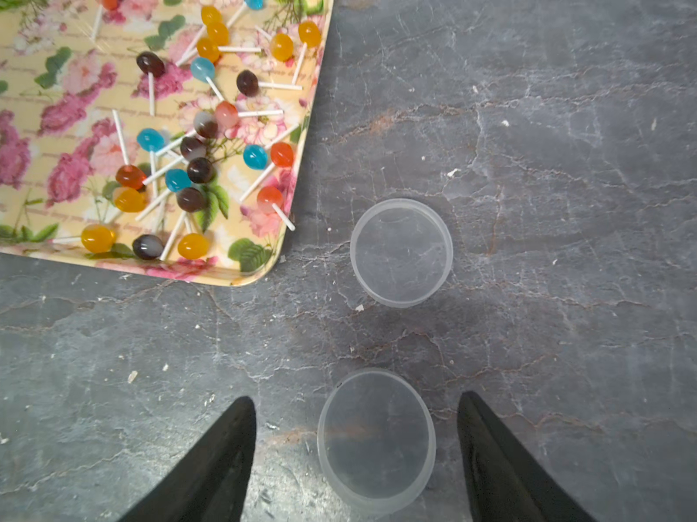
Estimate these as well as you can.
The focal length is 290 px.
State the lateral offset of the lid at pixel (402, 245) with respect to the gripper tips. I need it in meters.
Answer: 0.026 right
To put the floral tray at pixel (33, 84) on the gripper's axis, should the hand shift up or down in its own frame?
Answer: up
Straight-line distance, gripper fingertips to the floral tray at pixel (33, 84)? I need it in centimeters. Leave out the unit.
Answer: 31.8
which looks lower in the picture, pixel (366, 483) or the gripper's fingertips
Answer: pixel (366, 483)
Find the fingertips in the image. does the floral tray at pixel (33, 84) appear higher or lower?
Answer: higher
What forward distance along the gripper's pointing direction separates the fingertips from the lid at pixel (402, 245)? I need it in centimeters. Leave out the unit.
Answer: 8.7
